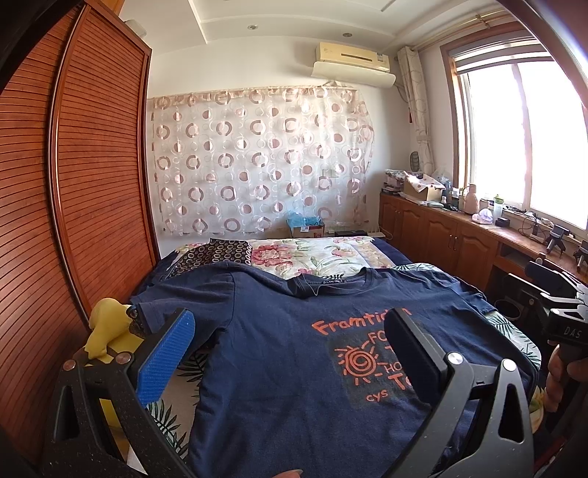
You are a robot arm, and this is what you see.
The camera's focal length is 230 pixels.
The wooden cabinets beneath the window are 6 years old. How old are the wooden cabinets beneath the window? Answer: The wooden cabinets beneath the window are 6 years old.
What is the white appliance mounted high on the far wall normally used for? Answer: Cooling the room
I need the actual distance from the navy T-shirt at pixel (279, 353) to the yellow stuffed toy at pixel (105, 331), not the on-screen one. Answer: 17.4 inches
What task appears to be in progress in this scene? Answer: Spreading out or folding a shirt
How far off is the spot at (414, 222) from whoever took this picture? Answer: 68.9 inches
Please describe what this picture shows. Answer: A navy shirt with orange lettering and a sun design is spread out on a bed in a room with wooden cabinets, a patterned curtain and a bright window, with black gripper jaws in the foreground.
